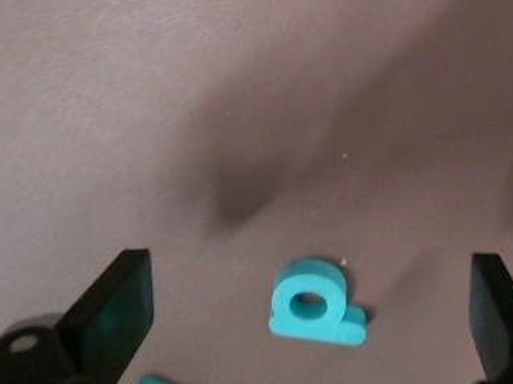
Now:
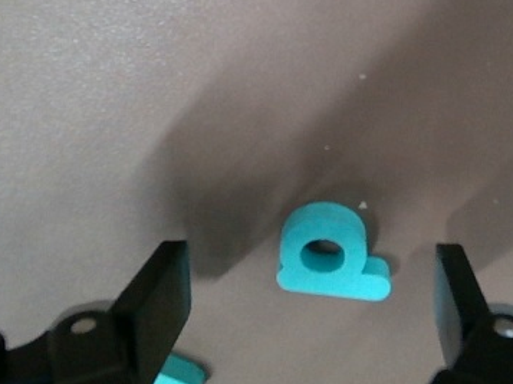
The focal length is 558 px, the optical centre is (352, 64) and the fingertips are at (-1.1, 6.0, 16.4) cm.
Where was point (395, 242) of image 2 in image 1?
[372, 292]
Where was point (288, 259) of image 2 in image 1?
[278, 307]
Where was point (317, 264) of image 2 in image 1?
[303, 313]
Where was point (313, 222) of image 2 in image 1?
[301, 276]
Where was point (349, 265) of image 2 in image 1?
[331, 314]
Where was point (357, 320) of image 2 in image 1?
[335, 363]
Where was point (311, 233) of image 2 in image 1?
[299, 286]
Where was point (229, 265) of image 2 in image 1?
[228, 309]
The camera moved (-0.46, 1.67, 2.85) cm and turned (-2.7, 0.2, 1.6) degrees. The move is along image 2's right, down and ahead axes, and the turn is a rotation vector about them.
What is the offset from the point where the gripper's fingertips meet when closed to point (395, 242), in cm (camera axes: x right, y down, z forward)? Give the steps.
Same point in image 1: (372, 292)
Lens distortion: small, but the point shifts too little to triangulate reliably
Depth: about 15.9 cm
Right of the camera = (x - centre x) * depth / focal length = (395 - 352) * 15.9 / 558 = 1.2 cm
Down from the camera = (y - centre y) * depth / focal length = (242 - 64) * 15.9 / 558 = 5.1 cm
Offset = (right, down, depth) - fingertips = (1.2, 5.1, 15.9) - (-1.1, 6.0, 16.4) = (2.3, -0.9, -0.5) cm
If I closed now, would that point be between the fingertips? maybe
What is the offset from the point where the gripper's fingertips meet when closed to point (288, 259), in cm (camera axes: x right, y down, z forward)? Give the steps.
Same point in image 1: (278, 307)
Lens distortion: small, but the point shifts too little to triangulate reliably
Depth: about 15.0 cm
Right of the camera = (x - centre x) * depth / focal length = (288 - 352) * 15.0 / 558 = -1.7 cm
Down from the camera = (y - centre y) * depth / focal length = (259 - 64) * 15.0 / 558 = 5.2 cm
Offset = (right, down, depth) - fingertips = (-1.7, 5.2, 15.0) - (-1.1, 6.0, 16.4) = (-0.6, -0.8, -1.4) cm
If I closed now, would that point be between the fingertips? yes
